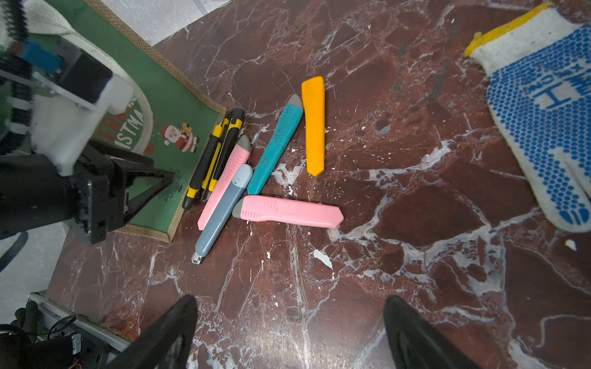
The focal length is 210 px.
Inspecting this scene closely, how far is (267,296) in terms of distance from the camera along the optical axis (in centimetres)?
26.2

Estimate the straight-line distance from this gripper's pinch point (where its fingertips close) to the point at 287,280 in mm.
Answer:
172

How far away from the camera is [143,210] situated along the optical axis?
33.9cm

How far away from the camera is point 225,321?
27.8cm

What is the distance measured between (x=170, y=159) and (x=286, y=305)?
0.29m

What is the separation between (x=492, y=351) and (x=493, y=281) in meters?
0.05

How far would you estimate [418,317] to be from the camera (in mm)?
77

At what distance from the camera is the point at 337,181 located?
0.26 meters

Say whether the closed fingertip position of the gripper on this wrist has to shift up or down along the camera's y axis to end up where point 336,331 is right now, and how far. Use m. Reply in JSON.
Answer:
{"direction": "down", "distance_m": 0.092}

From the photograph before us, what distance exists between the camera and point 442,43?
0.25 m

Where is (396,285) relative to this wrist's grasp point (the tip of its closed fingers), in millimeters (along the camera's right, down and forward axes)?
(107, 42, 111)

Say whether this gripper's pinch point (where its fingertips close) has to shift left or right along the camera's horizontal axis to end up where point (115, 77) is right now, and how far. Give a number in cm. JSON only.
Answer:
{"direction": "left", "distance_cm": 14.8}

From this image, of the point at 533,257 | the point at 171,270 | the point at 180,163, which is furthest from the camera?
the point at 180,163

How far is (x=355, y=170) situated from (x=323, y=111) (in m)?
0.09

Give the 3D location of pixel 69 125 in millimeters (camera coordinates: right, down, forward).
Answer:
(-179, -46, 170)

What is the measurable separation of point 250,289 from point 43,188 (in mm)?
220

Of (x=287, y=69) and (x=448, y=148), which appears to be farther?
(x=287, y=69)

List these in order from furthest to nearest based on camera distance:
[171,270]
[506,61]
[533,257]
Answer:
[171,270]
[506,61]
[533,257]

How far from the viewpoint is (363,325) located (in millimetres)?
209

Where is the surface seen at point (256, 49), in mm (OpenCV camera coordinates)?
(-63, -253, 414)

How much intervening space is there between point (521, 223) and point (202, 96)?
1.478 ft

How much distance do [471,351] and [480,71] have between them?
258 mm

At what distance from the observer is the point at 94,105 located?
0.17 meters

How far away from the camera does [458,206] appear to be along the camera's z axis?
7.96 inches

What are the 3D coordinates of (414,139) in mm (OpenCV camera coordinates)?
(145, -50, 238)

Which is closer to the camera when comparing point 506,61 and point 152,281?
point 506,61

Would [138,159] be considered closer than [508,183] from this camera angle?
No
